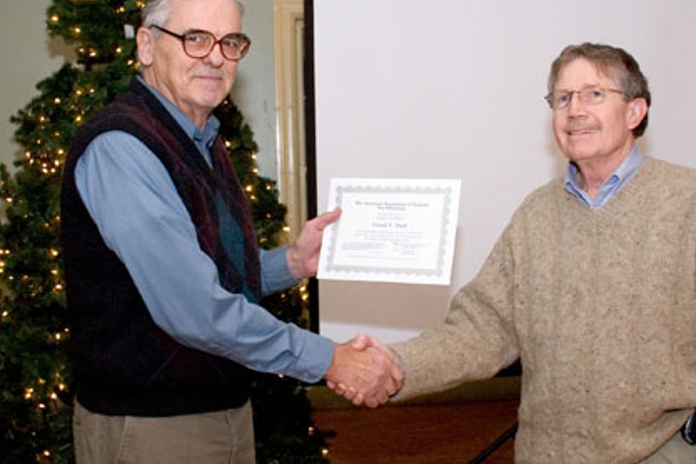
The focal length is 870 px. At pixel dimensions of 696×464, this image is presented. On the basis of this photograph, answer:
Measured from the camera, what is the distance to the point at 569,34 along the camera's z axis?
10.1 ft

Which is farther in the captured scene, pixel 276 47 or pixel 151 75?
pixel 276 47

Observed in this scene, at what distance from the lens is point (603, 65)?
68.8 inches

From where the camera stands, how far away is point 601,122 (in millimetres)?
1731

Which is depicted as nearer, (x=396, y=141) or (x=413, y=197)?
(x=413, y=197)

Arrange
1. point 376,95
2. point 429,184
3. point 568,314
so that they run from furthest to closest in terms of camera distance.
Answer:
point 376,95
point 429,184
point 568,314

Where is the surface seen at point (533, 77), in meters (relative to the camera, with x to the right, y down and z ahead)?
(0.65, -0.54, 3.07)

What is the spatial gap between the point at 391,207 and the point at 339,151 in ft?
3.16

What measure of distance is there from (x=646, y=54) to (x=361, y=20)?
103 cm

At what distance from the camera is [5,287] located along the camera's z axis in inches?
114

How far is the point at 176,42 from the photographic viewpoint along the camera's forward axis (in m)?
1.77

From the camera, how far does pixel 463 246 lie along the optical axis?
3076 mm

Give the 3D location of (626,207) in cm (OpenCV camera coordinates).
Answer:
(54, -5, 170)

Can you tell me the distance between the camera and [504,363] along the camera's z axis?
195cm

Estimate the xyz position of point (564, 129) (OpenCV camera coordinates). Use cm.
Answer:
(44, -21, 177)

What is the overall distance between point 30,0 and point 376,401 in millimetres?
3203

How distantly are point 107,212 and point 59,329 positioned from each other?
145cm

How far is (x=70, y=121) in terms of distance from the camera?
2.89 m

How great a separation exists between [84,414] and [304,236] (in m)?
0.71

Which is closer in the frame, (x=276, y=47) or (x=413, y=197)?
(x=413, y=197)

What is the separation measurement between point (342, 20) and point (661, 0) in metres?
1.14

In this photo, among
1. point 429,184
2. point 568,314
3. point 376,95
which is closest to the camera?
point 568,314

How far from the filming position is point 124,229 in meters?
1.60
